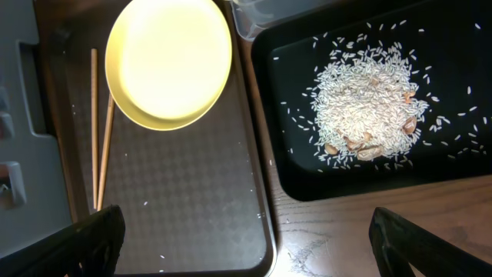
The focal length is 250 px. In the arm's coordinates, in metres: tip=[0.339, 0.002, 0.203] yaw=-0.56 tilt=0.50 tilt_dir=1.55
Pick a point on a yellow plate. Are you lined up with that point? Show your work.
Yellow plate: at (170, 48)
Spot straight below the gripper: (292, 166)
Error right in the picture ~ -0.162 m
Error up in the picture ~ 0.153 m
Picture right, in the arm's axes = (cos(yaw), sin(yaw)) = (cos(-0.56), sin(-0.56)) = (0.847, -0.531)
Picture up, in the arm's axes = (-sin(yaw), cos(yaw)) = (0.531, 0.847)
Move = error right * picture right + error up * picture up = -0.162 * (0.847, -0.531) + 0.153 * (0.531, 0.847) = (-0.056, 0.216) m
Goal = tip + move = (0.339, 0.002) + (-0.056, 0.216) = (0.283, 0.218) m
Distance to move = sqrt((-0.056)**2 + 0.216**2) = 0.223 m
Lined up (within 0.02 m)? 0.223 >= 0.02, so no
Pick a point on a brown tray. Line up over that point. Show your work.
Brown tray: at (185, 188)
Spot straight below the gripper: (292, 166)
Error right in the picture ~ -0.142 m
Error up in the picture ~ -0.035 m
Picture right, in the arm's axes = (cos(yaw), sin(yaw)) = (cos(-0.56), sin(-0.56)) = (0.847, -0.531)
Picture up, in the arm's axes = (-sin(yaw), cos(yaw)) = (0.531, 0.847)
Move = error right * picture right + error up * picture up = -0.142 * (0.847, -0.531) + (-0.035) * (0.531, 0.847) = (-0.139, 0.046) m
Goal = tip + move = (0.339, 0.002) + (-0.139, 0.046) = (0.200, 0.048) m
Distance to move = sqrt((-0.139)**2 + 0.046**2) = 0.146 m
Lined up before the move (within 0.02 m)? 0.146 >= 0.02, so no
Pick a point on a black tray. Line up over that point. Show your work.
Black tray: at (450, 46)
Spot straight below the gripper: (292, 166)
Error right in the picture ~ 0.158 m
Error up in the picture ~ 0.126 m
Picture right, in the arm's axes = (cos(yaw), sin(yaw)) = (cos(-0.56), sin(-0.56)) = (0.847, -0.531)
Picture up, in the arm's axes = (-sin(yaw), cos(yaw)) = (0.531, 0.847)
Move = error right * picture right + error up * picture up = 0.158 * (0.847, -0.531) + 0.126 * (0.531, 0.847) = (0.201, 0.023) m
Goal = tip + move = (0.339, 0.002) + (0.201, 0.023) = (0.540, 0.025) m
Distance to move = sqrt(0.201**2 + 0.023**2) = 0.202 m
Lined up before the move (within 0.02 m)? 0.202 >= 0.02, so no
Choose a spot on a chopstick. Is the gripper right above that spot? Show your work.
Chopstick: at (93, 50)
Spot straight below the gripper: (292, 166)
Error right in the picture ~ -0.292 m
Error up in the picture ~ 0.163 m
Picture right, in the arm's axes = (cos(yaw), sin(yaw)) = (cos(-0.56), sin(-0.56)) = (0.847, -0.531)
Picture up, in the arm's axes = (-sin(yaw), cos(yaw)) = (0.531, 0.847)
Move = error right * picture right + error up * picture up = -0.292 * (0.847, -0.531) + 0.163 * (0.531, 0.847) = (-0.161, 0.293) m
Goal = tip + move = (0.339, 0.002) + (-0.161, 0.293) = (0.178, 0.295) m
Distance to move = sqrt((-0.161)**2 + 0.293**2) = 0.334 m
Lined up (within 0.02 m)? 0.334 >= 0.02, so no
